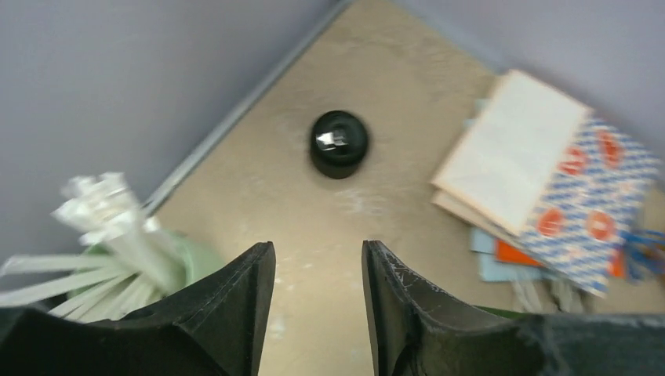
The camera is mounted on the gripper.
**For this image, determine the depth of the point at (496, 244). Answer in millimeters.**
I'd estimate 500 mm.

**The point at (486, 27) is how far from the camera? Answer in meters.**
0.571 m, roughly.

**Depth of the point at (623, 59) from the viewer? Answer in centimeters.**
That's 48.5 cm.

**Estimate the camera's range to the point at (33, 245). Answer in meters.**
Maybe 0.381 m.

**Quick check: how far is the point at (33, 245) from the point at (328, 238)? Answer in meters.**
The distance is about 0.353 m.

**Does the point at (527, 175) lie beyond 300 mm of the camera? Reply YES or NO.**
YES

